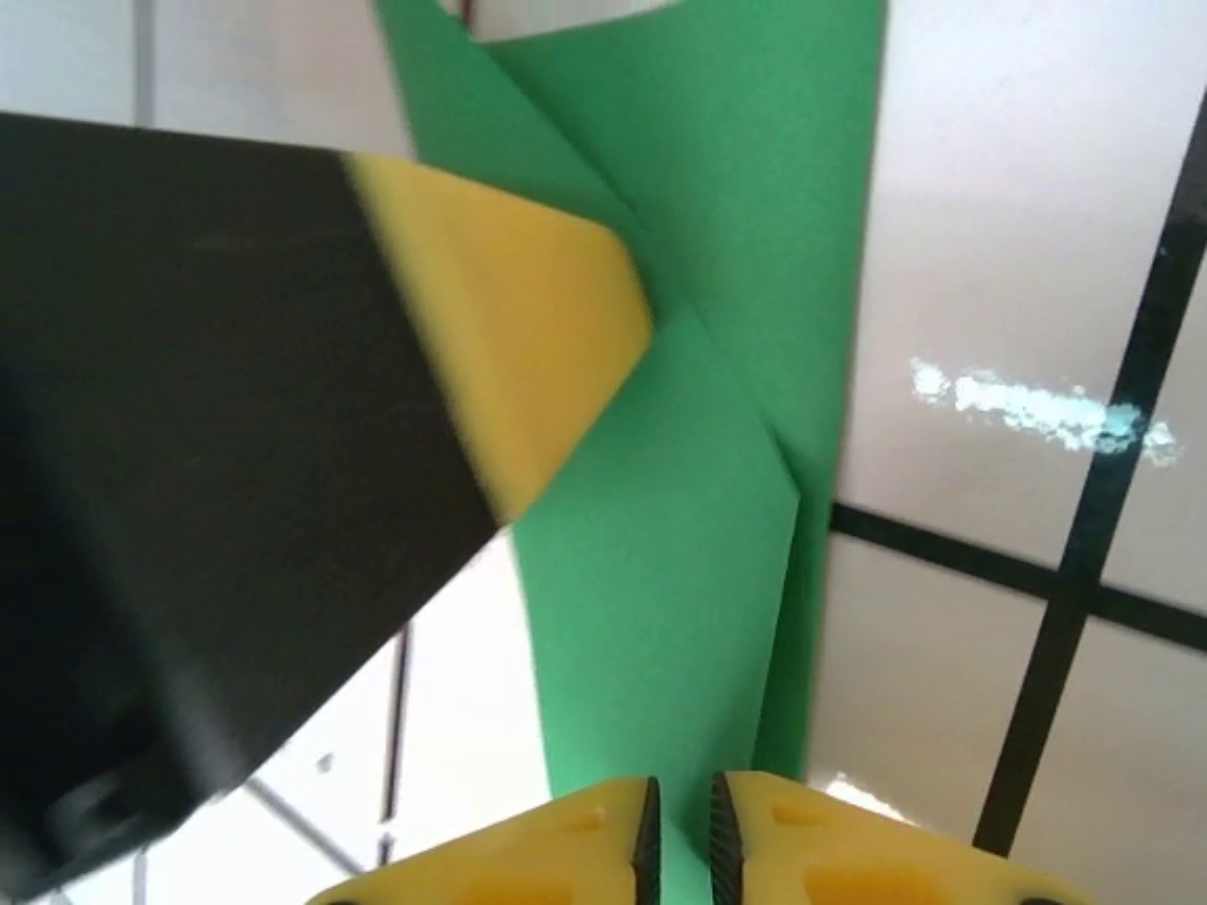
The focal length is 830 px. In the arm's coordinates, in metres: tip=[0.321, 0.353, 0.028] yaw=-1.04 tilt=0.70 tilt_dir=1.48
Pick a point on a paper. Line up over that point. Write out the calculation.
Paper: pixel (713, 315)
Spot straight below the gripper: (758, 770)
Offset right in the picture ~ -0.006 m
Offset up in the picture ~ 0.058 m
Picture right, in the arm's axes = (cos(yaw), sin(yaw)) = (cos(-1.04), sin(-1.04)) = (0.506, -0.862)
Picture up, in the arm's axes = (-sin(yaw), cos(yaw)) = (0.862, 0.506)
Move = offset right * picture right + offset up * picture up = -0.006 * (0.506, -0.862) + 0.058 * (0.862, 0.506) = (0.047, 0.035) m
New position = tip + move = (0.321, 0.353) + (0.047, 0.035) = (0.368, 0.388) m
Distance to move = sqrt(0.047**2 + 0.035**2) = 0.059 m
Lined up to begin with (within 0.02 m)? 0.059 >= 0.02, so no
